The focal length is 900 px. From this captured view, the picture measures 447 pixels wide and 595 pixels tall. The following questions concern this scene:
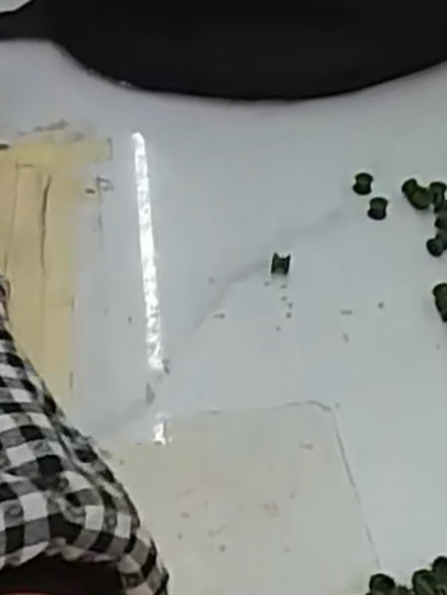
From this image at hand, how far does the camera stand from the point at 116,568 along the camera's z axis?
19.2 cm

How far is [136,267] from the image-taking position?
33.4 cm

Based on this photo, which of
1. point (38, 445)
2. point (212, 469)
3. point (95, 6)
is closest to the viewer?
point (38, 445)

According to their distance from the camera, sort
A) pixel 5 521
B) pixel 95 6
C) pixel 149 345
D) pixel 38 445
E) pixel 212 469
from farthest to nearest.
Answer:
pixel 95 6 → pixel 149 345 → pixel 212 469 → pixel 38 445 → pixel 5 521

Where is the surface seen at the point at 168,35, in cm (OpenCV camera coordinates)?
(-2.7, -12.7, 43.2)

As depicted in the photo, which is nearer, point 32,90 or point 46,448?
point 46,448

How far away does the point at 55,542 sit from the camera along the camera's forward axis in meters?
0.175

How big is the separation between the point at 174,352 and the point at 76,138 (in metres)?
0.135

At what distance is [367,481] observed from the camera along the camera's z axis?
10.92 inches

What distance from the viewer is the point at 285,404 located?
298mm

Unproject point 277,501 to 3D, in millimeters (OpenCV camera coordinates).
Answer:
(16, 62, 273)

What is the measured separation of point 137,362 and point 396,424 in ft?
0.289

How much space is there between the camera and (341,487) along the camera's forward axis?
0.277m

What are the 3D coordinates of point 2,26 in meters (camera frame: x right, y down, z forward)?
(-0.113, -0.138, 0.450)

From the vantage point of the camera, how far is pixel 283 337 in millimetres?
316

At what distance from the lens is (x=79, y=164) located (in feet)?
1.252

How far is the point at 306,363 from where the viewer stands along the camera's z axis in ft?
1.009

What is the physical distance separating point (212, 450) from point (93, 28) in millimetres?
239

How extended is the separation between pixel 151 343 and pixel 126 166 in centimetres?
10.0

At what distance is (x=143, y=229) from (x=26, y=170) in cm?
6.5

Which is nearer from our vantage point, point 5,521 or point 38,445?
point 5,521

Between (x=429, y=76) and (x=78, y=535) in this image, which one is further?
(x=429, y=76)

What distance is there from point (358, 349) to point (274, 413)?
0.042 meters
